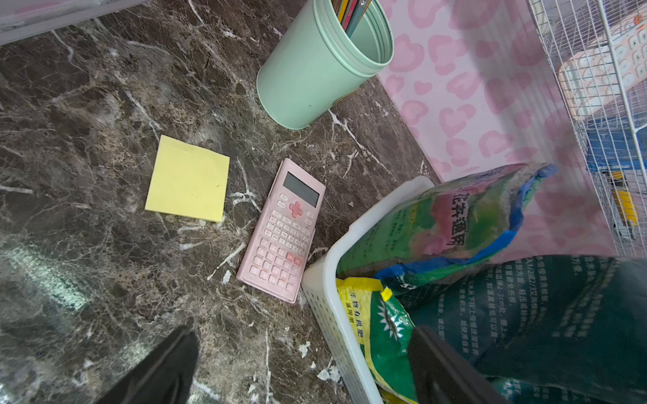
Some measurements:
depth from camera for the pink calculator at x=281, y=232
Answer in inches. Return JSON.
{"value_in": 12.5}
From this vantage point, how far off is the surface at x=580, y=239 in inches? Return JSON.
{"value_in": 25.4}
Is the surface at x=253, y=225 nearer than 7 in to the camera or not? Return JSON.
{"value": false}
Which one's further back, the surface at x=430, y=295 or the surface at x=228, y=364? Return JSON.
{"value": "surface at x=430, y=295"}
